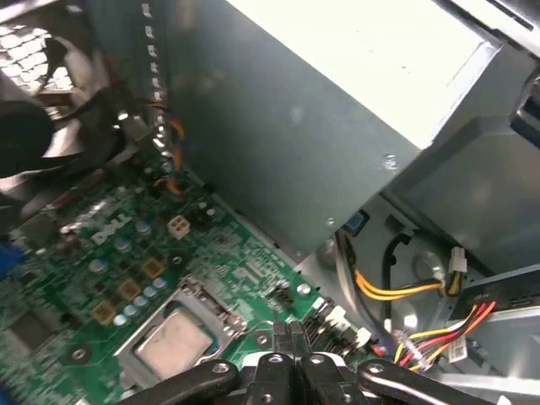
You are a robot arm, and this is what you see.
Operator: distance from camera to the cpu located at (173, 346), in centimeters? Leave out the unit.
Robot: 19.9
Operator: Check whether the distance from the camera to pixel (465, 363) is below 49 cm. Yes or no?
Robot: yes
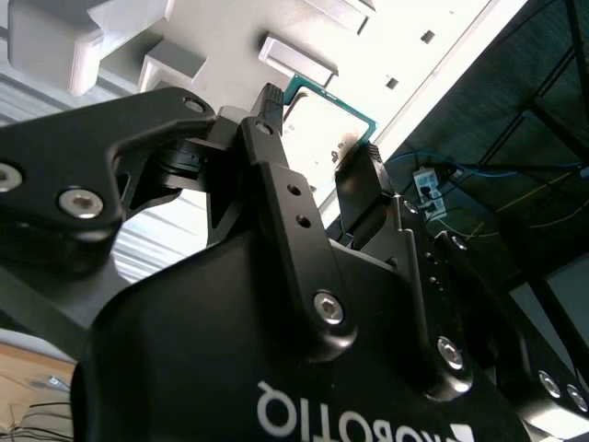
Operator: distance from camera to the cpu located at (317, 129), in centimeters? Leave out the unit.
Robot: 15.7
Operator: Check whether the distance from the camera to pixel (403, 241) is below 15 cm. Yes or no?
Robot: yes
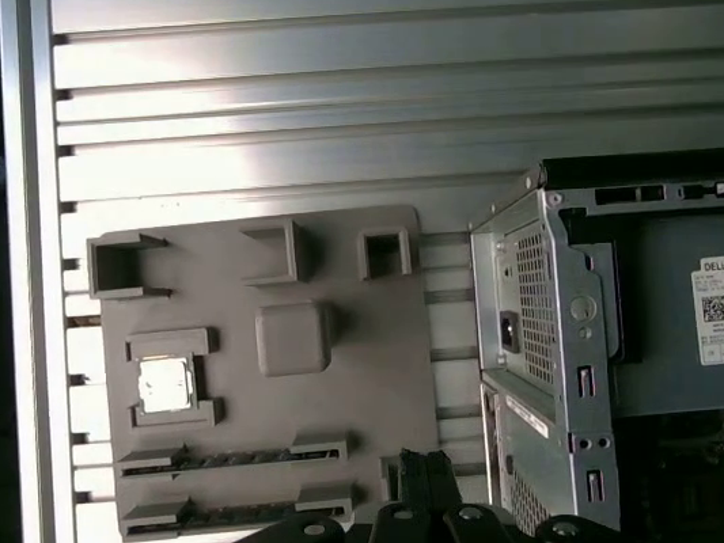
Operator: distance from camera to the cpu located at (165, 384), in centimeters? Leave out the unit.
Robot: 35.3
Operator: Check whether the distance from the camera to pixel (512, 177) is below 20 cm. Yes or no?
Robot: no
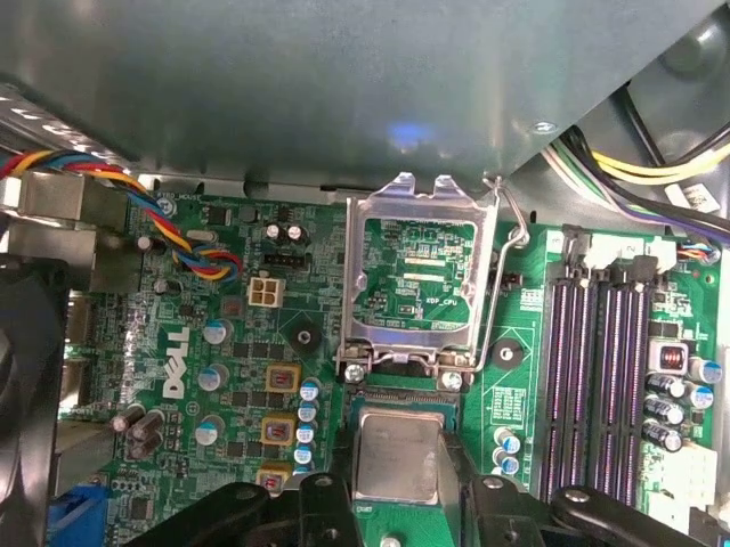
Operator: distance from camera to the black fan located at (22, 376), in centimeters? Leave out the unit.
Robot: 10.9
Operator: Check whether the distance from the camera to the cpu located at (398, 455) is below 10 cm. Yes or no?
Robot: no
